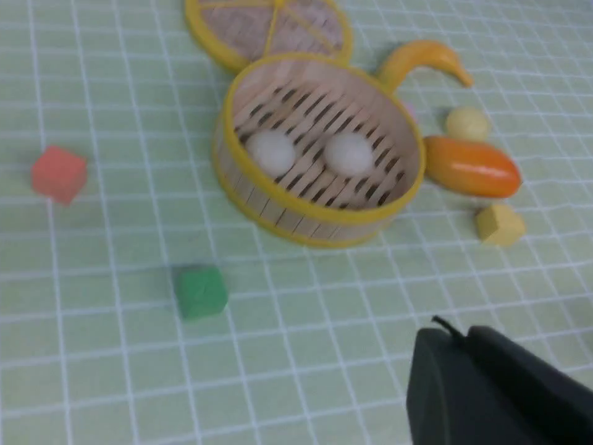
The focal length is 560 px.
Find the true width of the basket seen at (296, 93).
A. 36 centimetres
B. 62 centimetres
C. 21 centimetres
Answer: C.
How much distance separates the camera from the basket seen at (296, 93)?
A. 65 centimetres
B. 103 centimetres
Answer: A.
